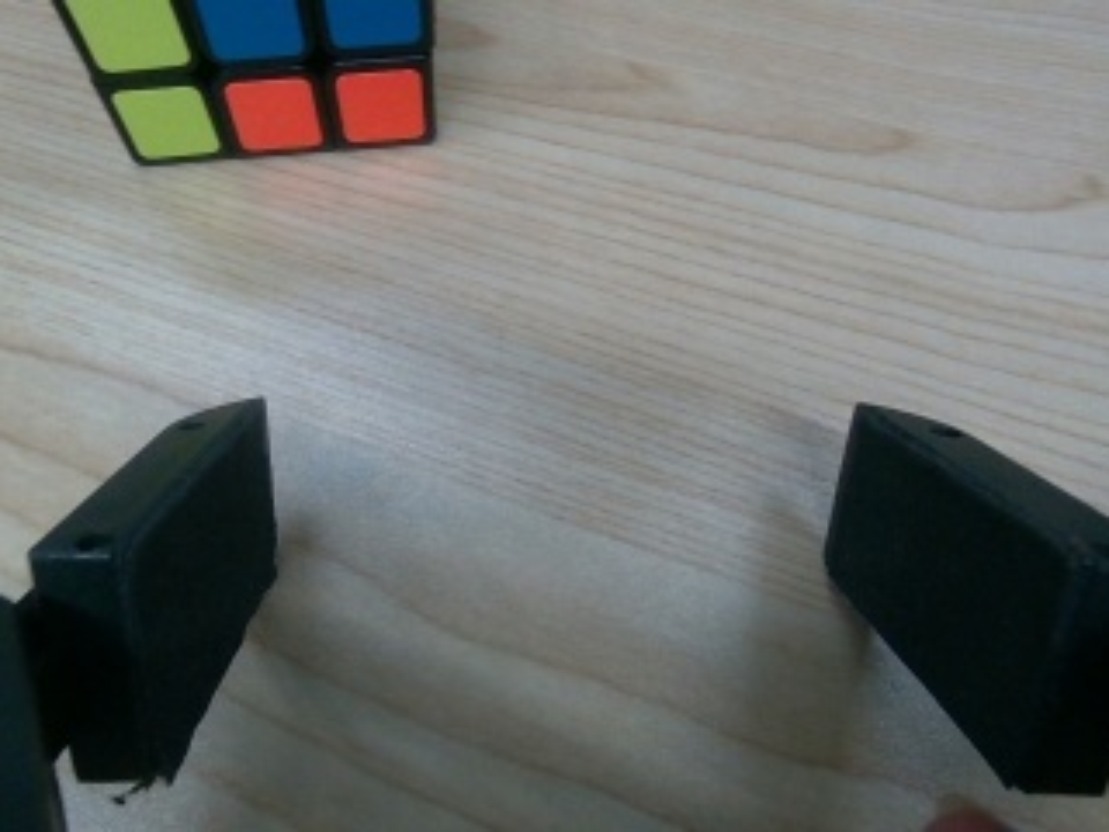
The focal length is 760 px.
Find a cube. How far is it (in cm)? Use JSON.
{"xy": [237, 78], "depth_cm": 12.2}
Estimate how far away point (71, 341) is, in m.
0.12
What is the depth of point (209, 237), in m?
0.13
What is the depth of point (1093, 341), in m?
0.12
